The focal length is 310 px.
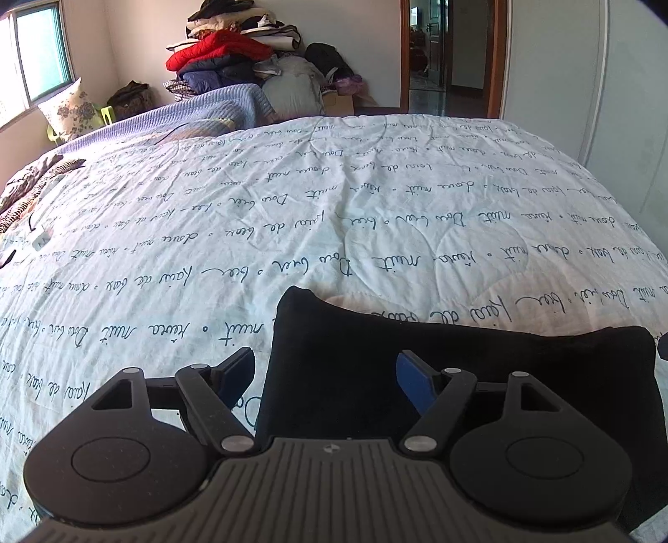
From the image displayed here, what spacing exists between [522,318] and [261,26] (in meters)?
2.231

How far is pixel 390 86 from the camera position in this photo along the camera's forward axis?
2.169m

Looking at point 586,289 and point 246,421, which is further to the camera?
point 586,289

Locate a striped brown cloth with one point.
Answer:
(49, 179)

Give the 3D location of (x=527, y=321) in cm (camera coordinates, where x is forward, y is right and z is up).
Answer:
(21.4, 16.0, -3.4)

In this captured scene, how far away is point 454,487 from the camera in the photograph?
0.152ft

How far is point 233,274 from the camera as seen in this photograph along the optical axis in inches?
11.09

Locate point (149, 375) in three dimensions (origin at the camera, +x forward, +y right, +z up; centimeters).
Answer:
(20.7, -14.3, -7.6)

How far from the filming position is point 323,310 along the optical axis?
22.5 centimetres

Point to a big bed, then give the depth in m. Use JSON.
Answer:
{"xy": [376, 201], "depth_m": 0.349}

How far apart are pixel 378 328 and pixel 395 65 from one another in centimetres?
258.1

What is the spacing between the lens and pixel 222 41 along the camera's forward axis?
4.541 ft

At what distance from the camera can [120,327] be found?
0.790ft

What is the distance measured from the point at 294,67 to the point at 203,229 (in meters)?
1.972

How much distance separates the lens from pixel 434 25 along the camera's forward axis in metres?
3.040

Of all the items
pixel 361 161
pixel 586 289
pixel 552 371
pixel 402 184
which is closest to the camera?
pixel 552 371

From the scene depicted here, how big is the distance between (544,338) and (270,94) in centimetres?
207.6

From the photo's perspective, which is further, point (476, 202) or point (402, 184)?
point (402, 184)

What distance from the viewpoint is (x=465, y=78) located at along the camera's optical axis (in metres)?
3.114

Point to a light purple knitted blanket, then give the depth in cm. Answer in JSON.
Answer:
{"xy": [201, 109], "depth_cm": 98.5}
